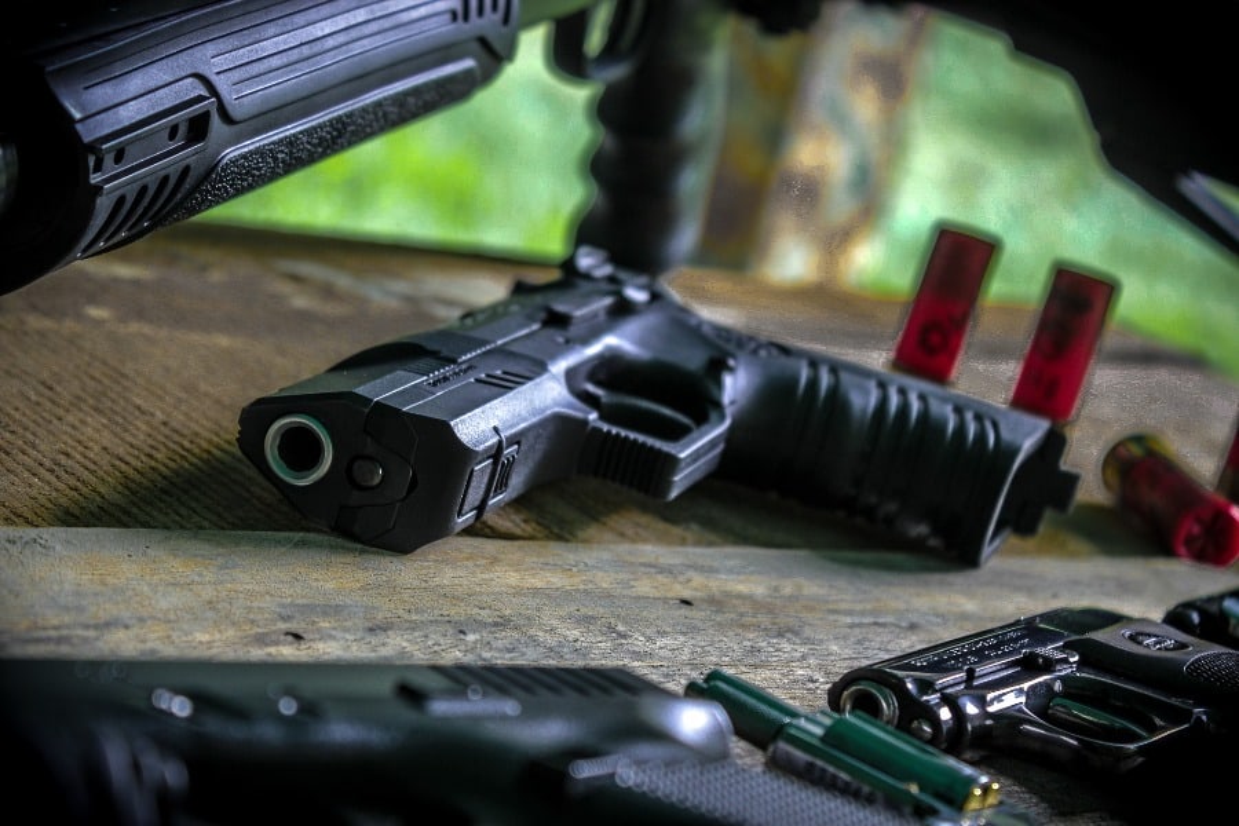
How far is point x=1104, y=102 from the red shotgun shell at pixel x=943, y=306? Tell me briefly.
Somewhere around 10.0 centimeters.
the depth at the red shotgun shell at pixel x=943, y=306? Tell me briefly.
About 76.5 centimeters.
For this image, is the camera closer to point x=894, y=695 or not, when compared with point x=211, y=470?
yes
